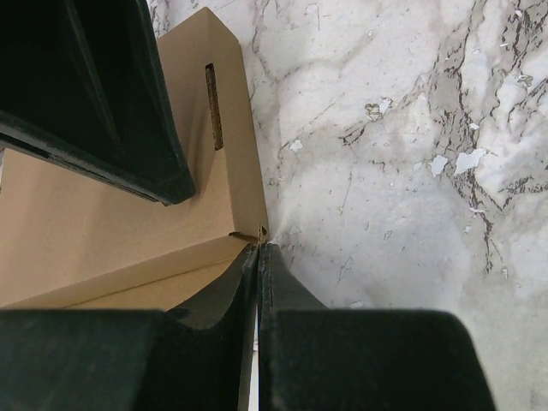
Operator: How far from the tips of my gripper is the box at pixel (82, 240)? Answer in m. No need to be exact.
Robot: about 0.11 metres
